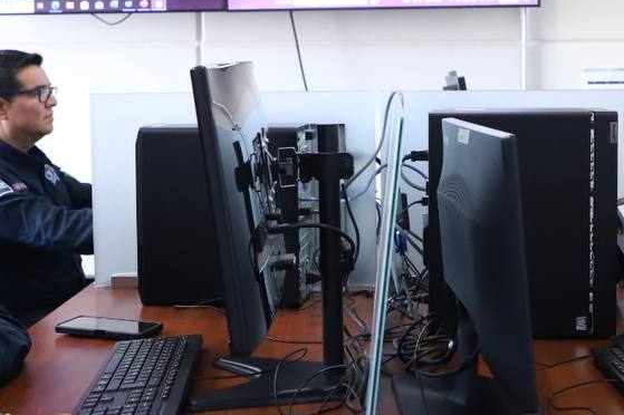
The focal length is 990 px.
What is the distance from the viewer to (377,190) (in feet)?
7.07

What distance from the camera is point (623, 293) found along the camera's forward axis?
2141 millimetres

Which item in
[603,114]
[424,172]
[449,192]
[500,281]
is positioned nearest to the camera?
[500,281]

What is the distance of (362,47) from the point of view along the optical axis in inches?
146

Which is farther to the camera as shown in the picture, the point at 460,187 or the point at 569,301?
the point at 569,301

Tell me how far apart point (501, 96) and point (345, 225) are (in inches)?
17.3

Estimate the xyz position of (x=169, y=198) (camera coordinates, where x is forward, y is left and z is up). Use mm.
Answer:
(2135, 298, 22)

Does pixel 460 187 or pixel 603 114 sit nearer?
pixel 460 187

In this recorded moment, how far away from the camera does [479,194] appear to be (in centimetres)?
126

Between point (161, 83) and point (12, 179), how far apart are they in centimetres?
114

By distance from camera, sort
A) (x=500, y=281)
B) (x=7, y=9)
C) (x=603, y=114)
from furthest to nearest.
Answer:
1. (x=7, y=9)
2. (x=603, y=114)
3. (x=500, y=281)

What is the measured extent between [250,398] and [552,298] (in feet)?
2.01

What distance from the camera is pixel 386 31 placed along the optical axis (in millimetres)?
3677

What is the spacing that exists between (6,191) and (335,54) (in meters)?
1.48

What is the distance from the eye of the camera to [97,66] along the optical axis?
387cm

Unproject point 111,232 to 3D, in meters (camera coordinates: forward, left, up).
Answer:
(2.35, 0.46, -0.05)

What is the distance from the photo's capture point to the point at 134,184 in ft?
7.47

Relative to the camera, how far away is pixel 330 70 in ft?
12.3

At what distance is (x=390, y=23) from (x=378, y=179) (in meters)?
1.66

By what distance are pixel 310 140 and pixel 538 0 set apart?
1716mm

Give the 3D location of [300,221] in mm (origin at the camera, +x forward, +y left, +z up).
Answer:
(1682, 17, -22)

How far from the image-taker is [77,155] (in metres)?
3.93

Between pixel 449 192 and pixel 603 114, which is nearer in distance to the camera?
pixel 449 192
